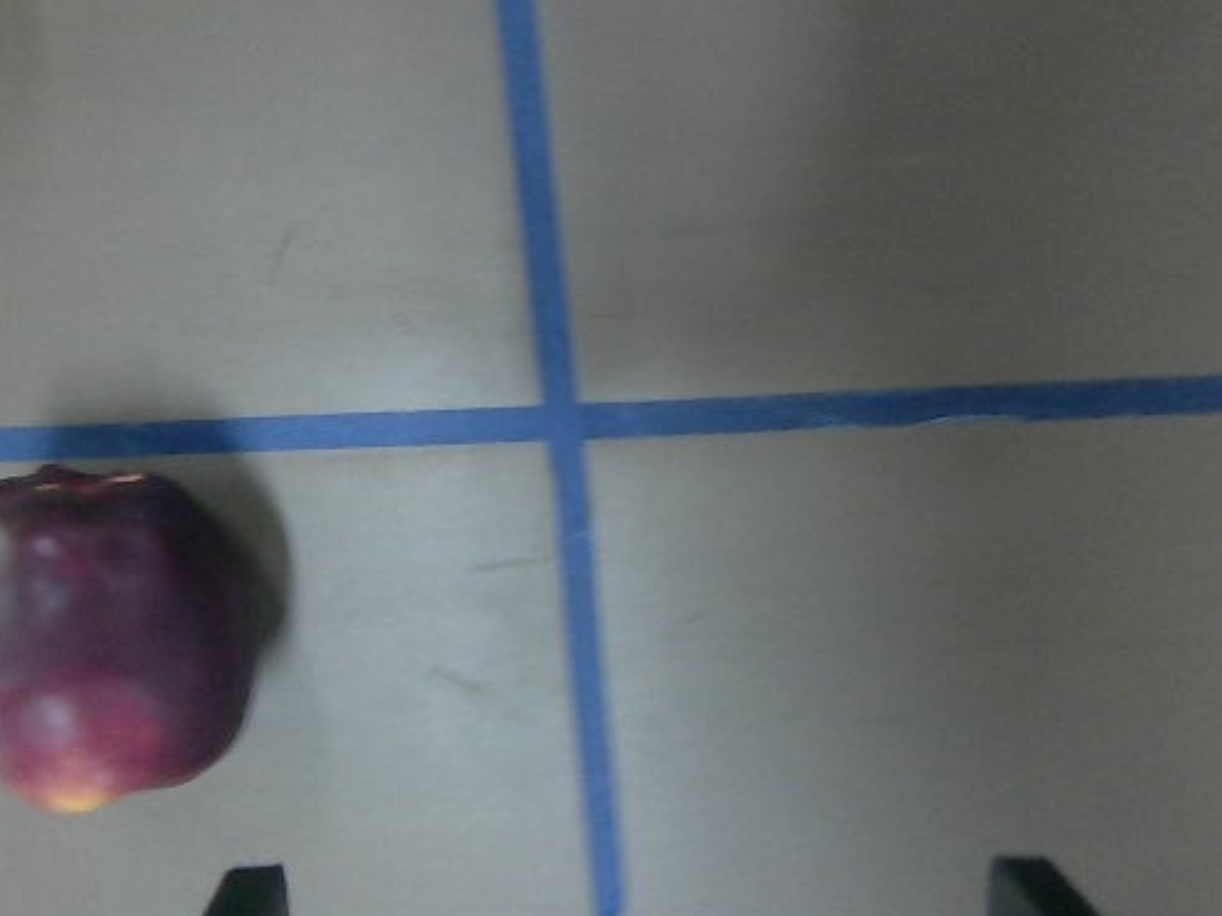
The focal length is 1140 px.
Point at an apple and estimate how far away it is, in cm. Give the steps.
Pixel: (109, 618)
Endpoints: (91, 809), (120, 472)
Size in the image = sqrt((120 - 91)^2 + (809 - 472)^2) = 338 px
Physical size ≈ 8.7 cm
Depth = focal length * physical size / size in the image = 1140 * 8.7 / 338 = 29.3 cm
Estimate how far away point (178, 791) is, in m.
0.335
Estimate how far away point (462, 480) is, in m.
0.302
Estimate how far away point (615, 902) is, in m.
0.336
